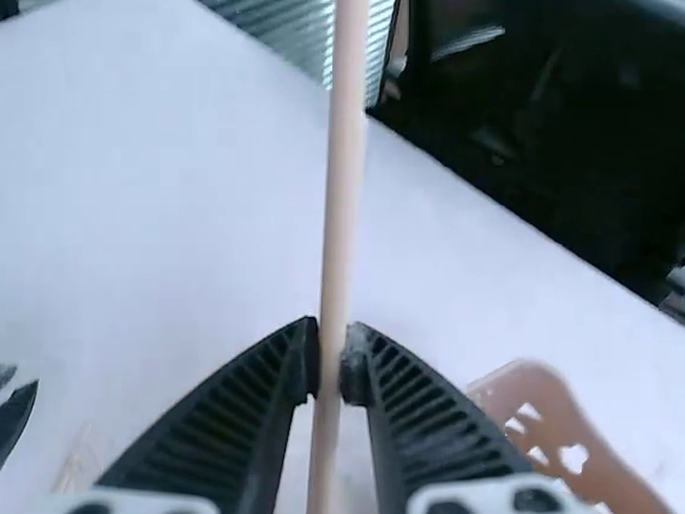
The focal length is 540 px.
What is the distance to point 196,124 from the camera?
1.895 ft

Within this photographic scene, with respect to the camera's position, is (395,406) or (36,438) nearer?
(395,406)

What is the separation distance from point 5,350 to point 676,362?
515mm

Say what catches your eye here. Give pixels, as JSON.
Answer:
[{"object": "basket", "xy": [545, 432]}, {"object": "chopstick", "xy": [344, 155]}]

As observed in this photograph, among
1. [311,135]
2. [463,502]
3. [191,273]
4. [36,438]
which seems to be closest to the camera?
[463,502]

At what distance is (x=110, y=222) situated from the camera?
0.47m

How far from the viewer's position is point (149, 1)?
0.72 meters

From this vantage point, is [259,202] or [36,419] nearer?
[36,419]

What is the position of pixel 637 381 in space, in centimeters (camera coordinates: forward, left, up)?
(43.4, -23.4, -9.9)

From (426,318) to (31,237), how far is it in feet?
1.10

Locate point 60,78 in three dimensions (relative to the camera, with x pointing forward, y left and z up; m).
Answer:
(0.596, 0.307, 0.194)

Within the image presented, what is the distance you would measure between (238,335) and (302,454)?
10.4 cm

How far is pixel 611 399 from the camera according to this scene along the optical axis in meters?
0.42

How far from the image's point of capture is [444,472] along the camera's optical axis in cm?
8.6

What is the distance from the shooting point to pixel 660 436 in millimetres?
404

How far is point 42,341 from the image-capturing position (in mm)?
389

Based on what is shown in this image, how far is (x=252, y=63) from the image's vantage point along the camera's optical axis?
2.177 ft

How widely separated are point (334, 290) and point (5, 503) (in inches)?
12.00
